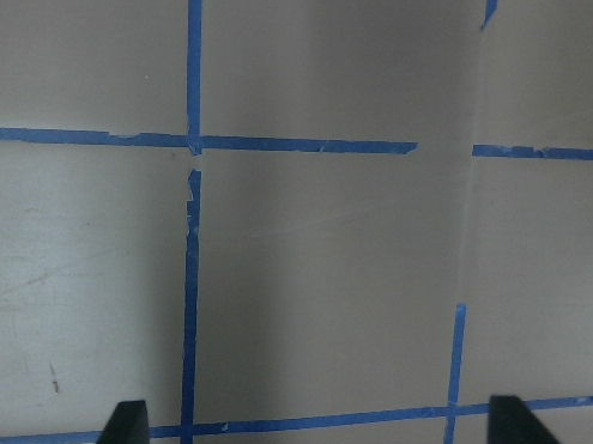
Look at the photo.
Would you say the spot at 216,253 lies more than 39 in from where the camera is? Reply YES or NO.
NO

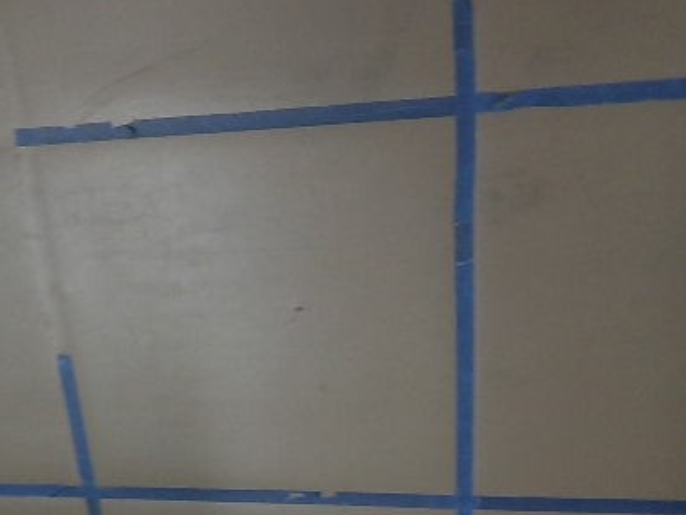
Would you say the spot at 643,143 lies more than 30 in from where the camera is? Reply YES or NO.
NO

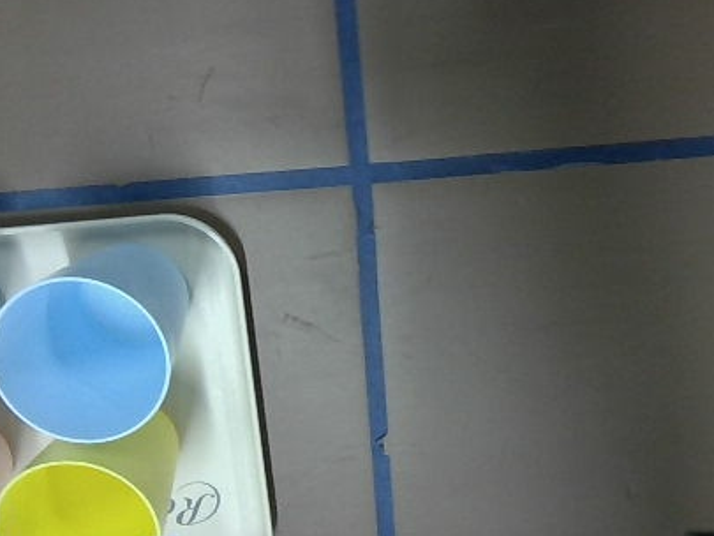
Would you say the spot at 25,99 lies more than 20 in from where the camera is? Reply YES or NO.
NO

